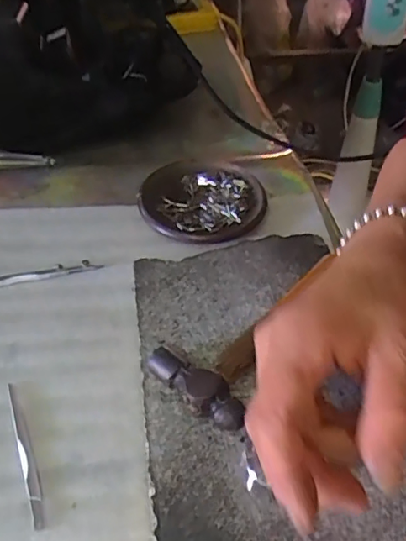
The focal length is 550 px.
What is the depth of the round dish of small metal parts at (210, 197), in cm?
51.0
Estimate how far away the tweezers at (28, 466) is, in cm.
35.1
